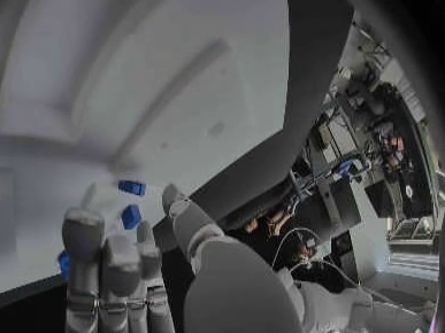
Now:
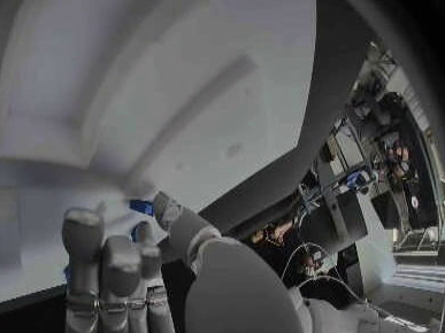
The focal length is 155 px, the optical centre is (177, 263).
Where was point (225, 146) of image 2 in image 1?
[208, 125]
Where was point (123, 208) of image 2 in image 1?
[113, 190]
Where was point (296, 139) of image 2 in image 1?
[281, 121]
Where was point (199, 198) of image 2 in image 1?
[189, 181]
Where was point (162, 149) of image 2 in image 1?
[146, 129]
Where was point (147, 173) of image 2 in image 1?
[134, 153]
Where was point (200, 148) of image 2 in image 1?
[183, 128]
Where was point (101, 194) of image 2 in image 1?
[91, 174]
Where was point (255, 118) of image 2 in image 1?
[235, 98]
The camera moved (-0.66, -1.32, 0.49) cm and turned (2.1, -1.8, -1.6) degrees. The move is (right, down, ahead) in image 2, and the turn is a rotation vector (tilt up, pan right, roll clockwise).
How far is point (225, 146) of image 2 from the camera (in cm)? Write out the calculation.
Same point in image 1: (208, 125)
Lens distortion: too large to triangulate
Depth by eye ≈ 10.9 cm
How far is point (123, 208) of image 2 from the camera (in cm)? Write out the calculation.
Same point in image 1: (113, 190)
Lens distortion: too large to triangulate
Depth by eye ≈ 13.0 cm
